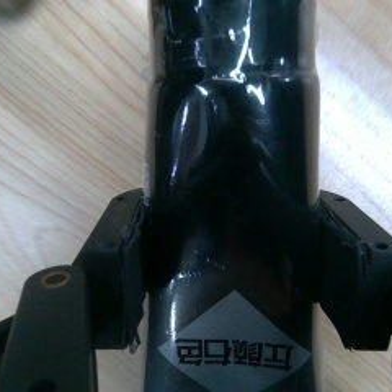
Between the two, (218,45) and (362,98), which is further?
(362,98)

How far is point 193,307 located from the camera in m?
0.076

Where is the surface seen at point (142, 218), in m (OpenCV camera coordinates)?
(-0.013, 0.005, 0.084)

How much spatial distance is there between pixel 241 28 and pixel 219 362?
70 millimetres

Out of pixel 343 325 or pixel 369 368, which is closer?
pixel 343 325

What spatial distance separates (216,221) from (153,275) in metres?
0.021

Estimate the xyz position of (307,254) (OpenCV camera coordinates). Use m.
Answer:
(0.025, 0.013, 0.080)

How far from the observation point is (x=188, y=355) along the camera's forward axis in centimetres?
7.8

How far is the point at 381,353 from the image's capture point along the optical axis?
0.405ft

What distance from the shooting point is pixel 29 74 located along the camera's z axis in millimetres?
125

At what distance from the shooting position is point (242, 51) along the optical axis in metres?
0.071

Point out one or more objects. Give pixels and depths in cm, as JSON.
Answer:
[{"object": "glossy black pack", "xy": [231, 139], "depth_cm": 7.3}, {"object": "grey diamond label", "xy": [232, 353], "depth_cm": 7.7}]

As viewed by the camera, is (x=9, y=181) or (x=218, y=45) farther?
(x=9, y=181)

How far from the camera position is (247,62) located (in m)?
0.071

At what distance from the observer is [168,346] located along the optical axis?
7.9 cm

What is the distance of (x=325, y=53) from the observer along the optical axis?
115mm

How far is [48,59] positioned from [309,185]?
100 millimetres

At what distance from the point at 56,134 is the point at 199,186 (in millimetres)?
74
